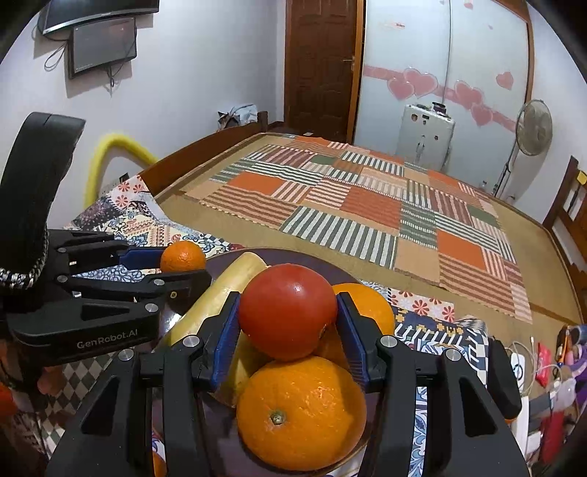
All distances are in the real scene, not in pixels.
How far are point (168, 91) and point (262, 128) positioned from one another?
71.9 centimetres

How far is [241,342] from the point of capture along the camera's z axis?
0.123 metres

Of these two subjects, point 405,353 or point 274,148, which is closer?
point 405,353

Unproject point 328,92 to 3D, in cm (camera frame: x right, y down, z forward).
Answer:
(46.3, -166.9, 207.0)

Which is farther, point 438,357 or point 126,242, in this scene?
point 126,242

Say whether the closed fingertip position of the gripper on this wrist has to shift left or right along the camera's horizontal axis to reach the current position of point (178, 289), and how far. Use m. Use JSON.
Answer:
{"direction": "left", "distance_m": 0.069}

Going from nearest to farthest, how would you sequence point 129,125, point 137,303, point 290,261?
point 137,303
point 290,261
point 129,125

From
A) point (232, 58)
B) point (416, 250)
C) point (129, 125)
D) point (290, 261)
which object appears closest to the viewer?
point (290, 261)

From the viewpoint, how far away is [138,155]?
107.6cm

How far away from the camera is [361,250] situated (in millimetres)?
517

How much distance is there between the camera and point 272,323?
0.091 metres

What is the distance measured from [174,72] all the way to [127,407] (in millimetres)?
1706

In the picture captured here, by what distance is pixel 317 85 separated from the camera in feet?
6.783

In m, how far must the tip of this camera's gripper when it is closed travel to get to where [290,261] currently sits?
0.081

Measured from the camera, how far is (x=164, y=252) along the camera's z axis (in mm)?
158

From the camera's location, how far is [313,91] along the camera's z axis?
7.016 ft

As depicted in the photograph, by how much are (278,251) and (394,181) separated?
30.26 inches

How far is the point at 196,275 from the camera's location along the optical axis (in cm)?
14.9

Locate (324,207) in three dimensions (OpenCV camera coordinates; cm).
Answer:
(10.9, -10.3, 64.0)

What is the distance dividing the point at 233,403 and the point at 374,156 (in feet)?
3.688

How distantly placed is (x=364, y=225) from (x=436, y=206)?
1.167 ft

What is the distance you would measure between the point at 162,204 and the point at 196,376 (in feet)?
2.402

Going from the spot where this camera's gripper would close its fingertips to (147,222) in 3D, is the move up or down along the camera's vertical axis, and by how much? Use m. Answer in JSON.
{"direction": "up", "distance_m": 0.068}

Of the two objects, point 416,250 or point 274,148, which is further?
point 274,148

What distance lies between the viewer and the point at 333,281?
191 millimetres

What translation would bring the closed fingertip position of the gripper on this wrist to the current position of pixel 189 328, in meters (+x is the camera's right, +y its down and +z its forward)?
(-0.064, 0.018, 0.000)

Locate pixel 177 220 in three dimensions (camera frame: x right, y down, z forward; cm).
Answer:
(-31.4, -6.7, 59.5)
